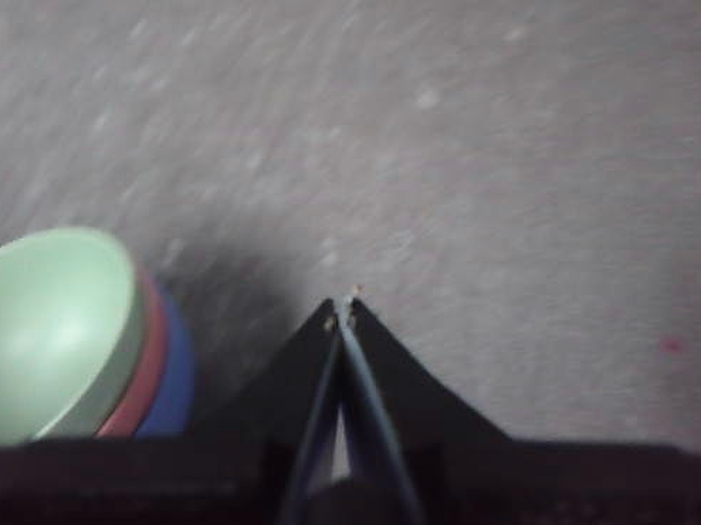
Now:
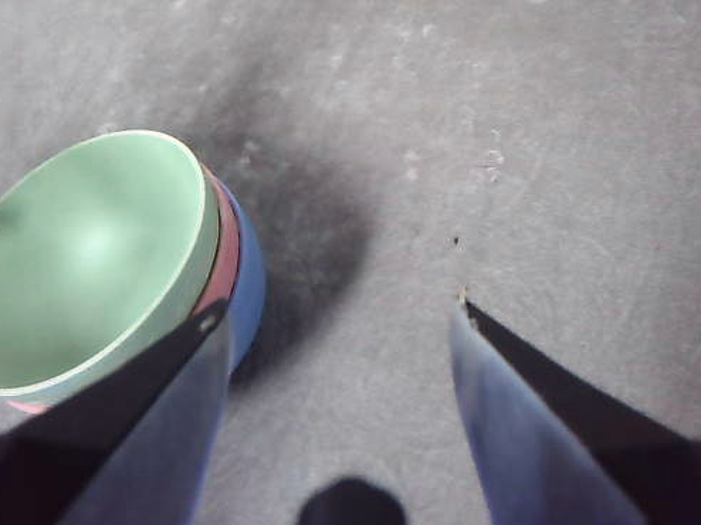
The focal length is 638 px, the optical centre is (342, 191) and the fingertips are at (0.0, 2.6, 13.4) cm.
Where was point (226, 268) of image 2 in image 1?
[153, 360]
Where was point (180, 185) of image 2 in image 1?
[104, 286]
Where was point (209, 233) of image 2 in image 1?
[134, 329]
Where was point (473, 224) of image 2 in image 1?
[389, 300]
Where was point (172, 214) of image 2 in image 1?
[96, 314]
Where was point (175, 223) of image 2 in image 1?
[99, 322]
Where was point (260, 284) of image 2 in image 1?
[189, 374]
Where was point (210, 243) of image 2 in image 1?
[136, 338]
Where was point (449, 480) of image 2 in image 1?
out of view
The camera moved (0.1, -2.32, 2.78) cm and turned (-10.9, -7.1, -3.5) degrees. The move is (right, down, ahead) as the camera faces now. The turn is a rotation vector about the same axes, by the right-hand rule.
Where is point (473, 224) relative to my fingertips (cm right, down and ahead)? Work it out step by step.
Match in image 1: (389, 300)
Lens distortion: small
Corrected for the turn = (389, 300) rotated by (10.9, 7.1, 3.5) degrees = (465, 183)
Parallax in y = 183 - 224 = -41 px
Pixels from centre = 183 - 191 = -8 px
Depth = (focal length * move down - pixels from centre * move ahead) / parallax = (638 * (-2.32) - (-8) * 2.78) / (-41) = (-1480.16 - (-22.24)) / (-41) = -1457.92 / (-41) = 35.6 cm
Right of the camera = (x - centre x) * depth / focal length = (473 - 342) * 35.6 / 638 = 7.3 cm
Down from the camera = (y - centre y) * depth / focal length = (224 - 191) * 35.6 / 638 = 1.8 cm
Offset = (right, down, depth) - fingertips = (7.3, 1.8, 35.6) - (0.0, 2.6, 13.4) = (7.3, -0.8, 22.2) cm
Would the fingertips close on that exact spot? no
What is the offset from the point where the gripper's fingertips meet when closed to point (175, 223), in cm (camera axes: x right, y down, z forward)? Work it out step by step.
Match in image 1: (99, 322)
Lens distortion: small
Corrected for the turn = (99, 322) rotated by (10.9, 7.1, 3.5) degrees = (186, 184)
Parallax in y = 184 - 223 = -39 px
Pixels from centre = 184 - 191 = -7 px
Depth = (focal length * move down - pixels from centre * move ahead) / parallax = (638 * (-2.32) - (-7) * 2.78) / (-39) = (-1480.16 - (-19.46)) / (-39) = -1460.7 / (-39) = 37.5 cm
Right of the camera = (x - centre x) * depth / focal length = (175 - 342) * 37.5 / 638 = -9.8 cm
Down from the camera = (y - centre y) * depth / focal length = (223 - 191) * 37.5 / 638 = 1.9 cm
Offset = (right, down, depth) - fingertips = (-9.8, 1.9, 37.5) - (0.0, 2.6, 13.4) = (-9.8, -0.7, 24.1) cm
Would the fingertips close on that exact spot? no
